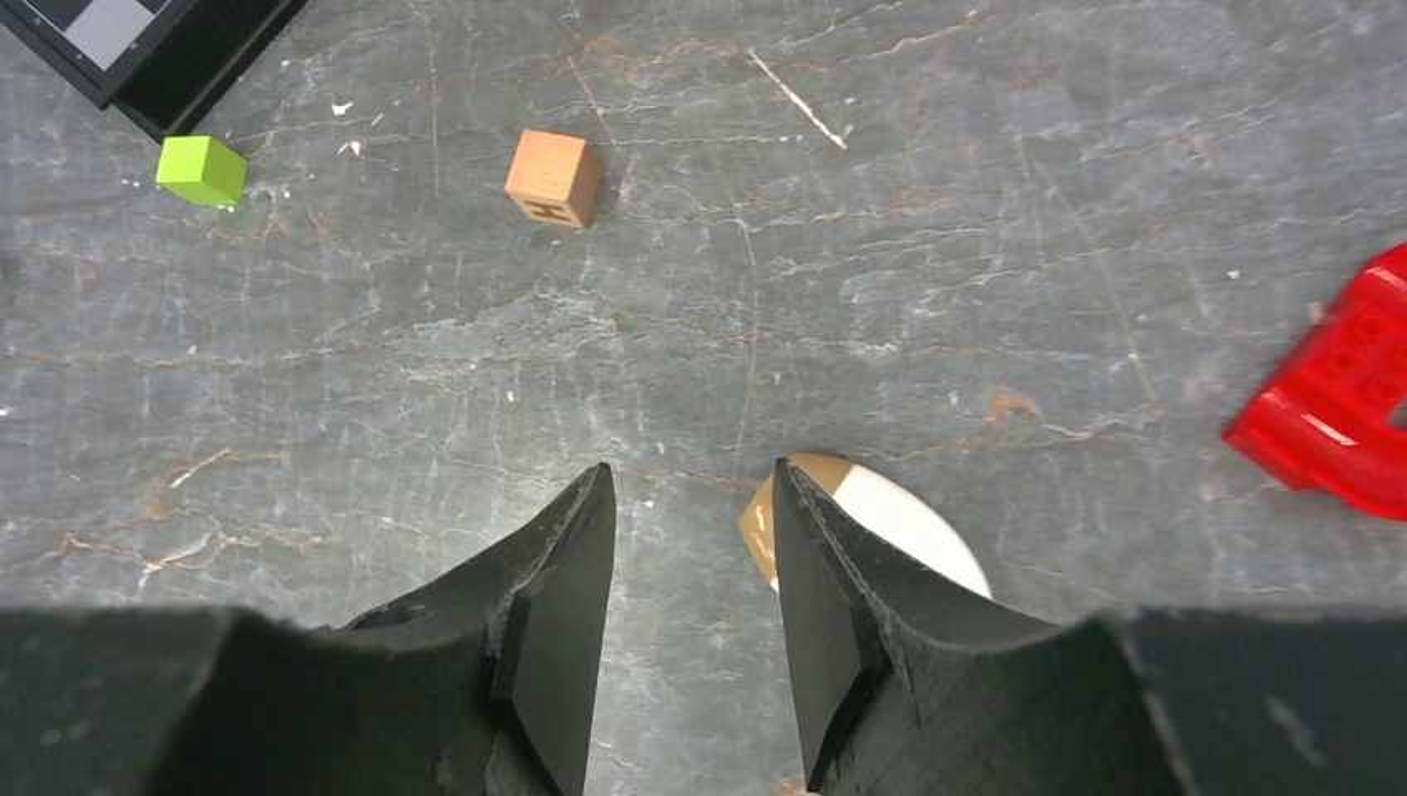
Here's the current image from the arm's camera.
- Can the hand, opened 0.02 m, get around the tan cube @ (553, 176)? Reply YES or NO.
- NO
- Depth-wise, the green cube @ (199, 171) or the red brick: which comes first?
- The red brick, it seems.
